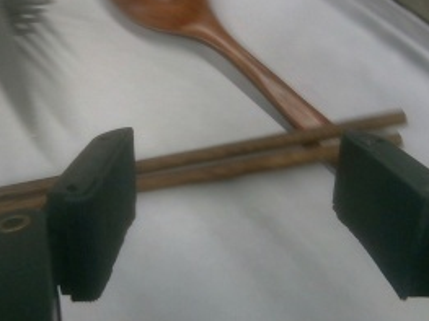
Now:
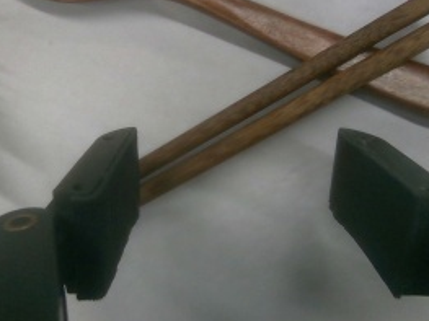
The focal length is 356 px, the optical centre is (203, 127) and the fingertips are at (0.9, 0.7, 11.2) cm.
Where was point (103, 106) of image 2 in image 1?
[140, 109]
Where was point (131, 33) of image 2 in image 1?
[180, 65]
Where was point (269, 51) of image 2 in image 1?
[275, 113]
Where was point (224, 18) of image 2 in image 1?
[251, 79]
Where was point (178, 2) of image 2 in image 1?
[223, 56]
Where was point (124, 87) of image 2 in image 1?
[161, 101]
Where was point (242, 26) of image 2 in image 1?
[262, 89]
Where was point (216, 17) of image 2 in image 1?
[246, 76]
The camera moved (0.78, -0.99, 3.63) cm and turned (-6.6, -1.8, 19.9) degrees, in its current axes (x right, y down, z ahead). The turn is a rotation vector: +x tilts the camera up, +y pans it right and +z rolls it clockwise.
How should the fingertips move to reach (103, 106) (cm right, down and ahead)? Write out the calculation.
Match in image 1: (140, 109)
Lens distortion: small
With the camera's turn undone = (140, 109) rotated by (6.6, 1.8, -19.9) degrees = (141, 89)
Parallax in x = 141 - 103 = 38 px
Pixels from centre = 141 - 203 = -62 px
Depth = (focal length * move right - pixels from centre * move ahead) / parallax = (356 * 0.78 - (-62) * 3.63) / 38 = (277.68 - (-225.06)) / 38 = 502.74 / 38 = 13.2 cm
Right of the camera = (x - centre x) * depth / focal length = (103 - 203) * 13.2 / 356 = -3.7 cm
Down from the camera = (y - centre y) * depth / focal length = (106 - 127) * 13.2 / 356 = -0.8 cm
From the fingertips = (right, down, depth) - fingertips = (-3.7, -0.8, 13.2) - (0.9, 0.7, 11.2) = (-4.6, -1.5, 2.0) cm
If I closed now, would that point be between the fingertips? no
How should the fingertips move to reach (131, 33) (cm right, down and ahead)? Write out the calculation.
Match in image 1: (180, 65)
Lens distortion: small
With the camera's turn undone = (180, 65) rotated by (6.6, 1.8, -19.9) degrees = (163, 33)
Parallax in x = 163 - 131 = 32 px
Pixels from centre = 163 - 203 = -40 px
Depth = (focal length * move right - pixels from centre * move ahead) / parallax = (356 * 0.78 - (-40) * 3.63) / 32 = (277.68 - (-145.2)) / 32 = 422.88 / 32 = 13.2 cm
Right of the camera = (x - centre x) * depth / focal length = (131 - 203) * 13.2 / 356 = -2.7 cm
Down from the camera = (y - centre y) * depth / focal length = (33 - 127) * 13.2 / 356 = -3.5 cm
From the fingertips = (right, down, depth) - fingertips = (-2.7, -3.5, 13.2) - (0.9, 0.7, 11.2) = (-3.6, -4.2, 2.0) cm
If I closed now, would that point be between the fingertips? no
